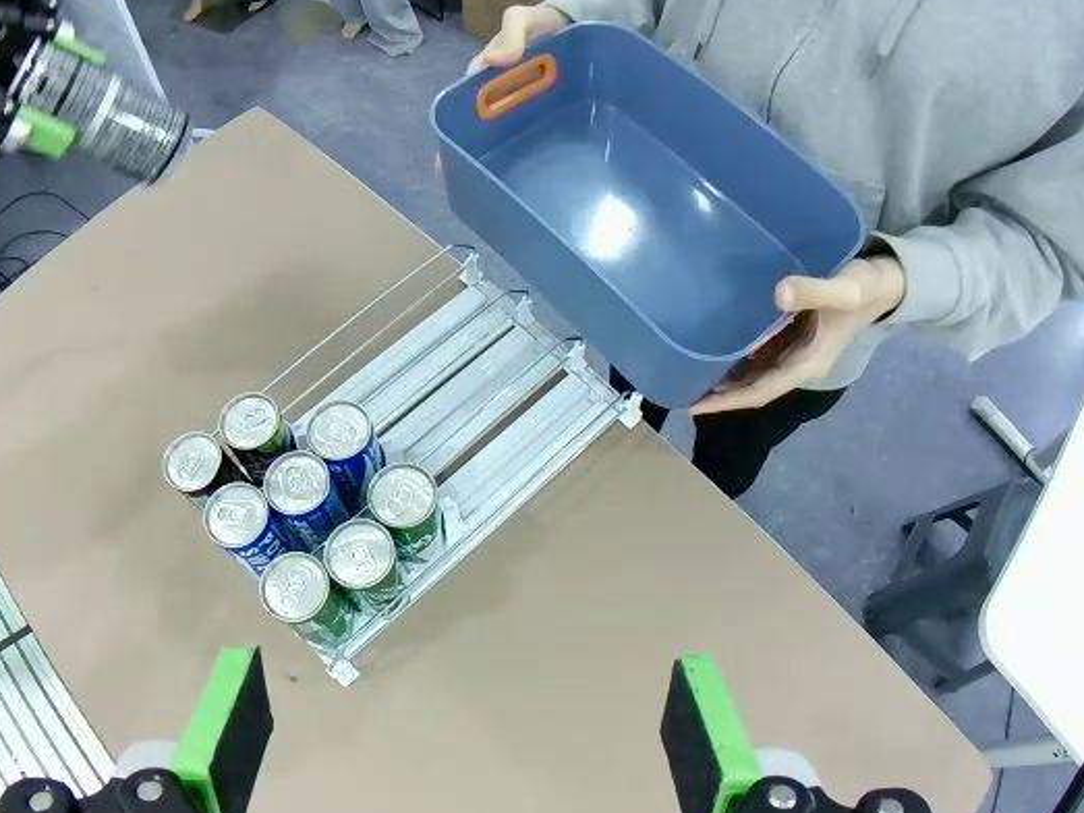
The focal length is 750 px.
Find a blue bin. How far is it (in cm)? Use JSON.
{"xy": [651, 210], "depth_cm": 55.7}
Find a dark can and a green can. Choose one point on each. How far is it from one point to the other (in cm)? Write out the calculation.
Dark can: pixel (343, 438), depth ≈ 56.7 cm
Green can: pixel (403, 490), depth ≈ 55.0 cm
Offset across the image ≈ 6.1 cm
Depth offset = 56.7 - 55.0 = 1.7 cm
Distance = sqrt(offset across the image^2 + depth offset^2) = sqrt(6.1^2 + 1.7^2) = 6.3 cm
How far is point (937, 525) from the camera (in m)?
1.531
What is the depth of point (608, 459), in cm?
70.2
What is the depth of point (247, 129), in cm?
89.5
